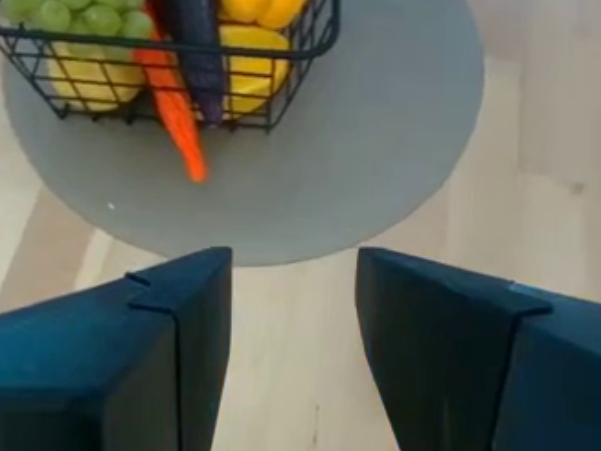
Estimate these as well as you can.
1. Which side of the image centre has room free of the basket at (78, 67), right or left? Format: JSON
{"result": "right"}
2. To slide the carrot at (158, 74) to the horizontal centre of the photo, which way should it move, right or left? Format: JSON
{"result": "right"}
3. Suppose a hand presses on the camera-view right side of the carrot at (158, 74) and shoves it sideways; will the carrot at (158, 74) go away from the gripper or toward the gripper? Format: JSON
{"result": "away from the gripper"}
